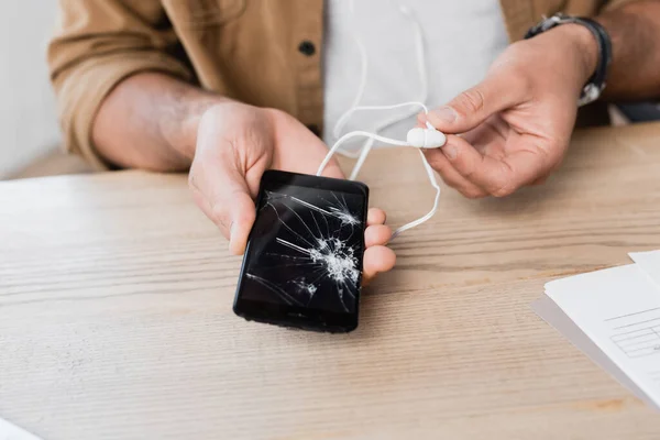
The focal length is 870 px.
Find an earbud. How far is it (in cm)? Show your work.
Location: (426, 138)
Edges: (406, 136), (446, 139)
Apparent span = √((446 − 406)² + (139 − 136)²) = 40 px
Physical span ≈ 2.4 cm
Distance = focal length × physical span / apparent span = 870 × 2.4 / 40 = 52.2 cm
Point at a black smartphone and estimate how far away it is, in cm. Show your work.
Location: (305, 253)
Edges: (292, 326), (318, 177)
Apparent span = √((318 − 292)² + (326 − 177)²) = 151 px
Physical span ≈ 8.6 cm
Distance = focal length × physical span / apparent span = 870 × 8.6 / 151 = 49.5 cm
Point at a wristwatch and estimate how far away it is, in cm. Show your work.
Location: (603, 51)
Edges: (558, 13), (604, 87)
Apparent span = √((604 − 558)² + (87 − 13)²) = 87 px
Physical span ≈ 6.5 cm
Distance = focal length × physical span / apparent span = 870 × 6.5 / 87 = 65.0 cm
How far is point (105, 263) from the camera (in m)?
0.56
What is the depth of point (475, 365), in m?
0.47
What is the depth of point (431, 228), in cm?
57.1
